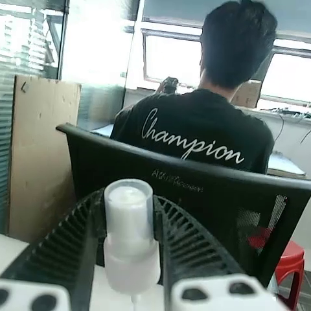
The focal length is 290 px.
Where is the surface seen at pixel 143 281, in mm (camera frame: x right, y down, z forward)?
(-5, 57, 134)

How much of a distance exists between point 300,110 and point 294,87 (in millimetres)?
156

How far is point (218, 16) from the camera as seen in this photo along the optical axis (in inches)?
25.91

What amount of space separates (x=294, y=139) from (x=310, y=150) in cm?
11.2

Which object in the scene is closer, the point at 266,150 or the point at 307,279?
the point at 266,150

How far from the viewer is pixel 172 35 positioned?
6.617ft

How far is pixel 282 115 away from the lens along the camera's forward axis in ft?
6.421

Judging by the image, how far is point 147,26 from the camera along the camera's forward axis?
2.054 meters

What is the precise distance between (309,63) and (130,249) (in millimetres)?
2124

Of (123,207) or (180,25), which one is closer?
(123,207)

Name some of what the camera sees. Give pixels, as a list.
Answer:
- thin tube (132,299)

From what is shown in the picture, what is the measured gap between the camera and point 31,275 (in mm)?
81

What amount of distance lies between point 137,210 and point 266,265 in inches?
21.69

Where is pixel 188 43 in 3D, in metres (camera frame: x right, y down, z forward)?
(0.226, -0.764, 2.012)

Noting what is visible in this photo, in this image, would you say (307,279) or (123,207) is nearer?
(123,207)

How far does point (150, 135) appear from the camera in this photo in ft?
2.238

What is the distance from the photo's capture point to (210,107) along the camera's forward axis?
2.227 ft

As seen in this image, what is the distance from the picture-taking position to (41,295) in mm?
71
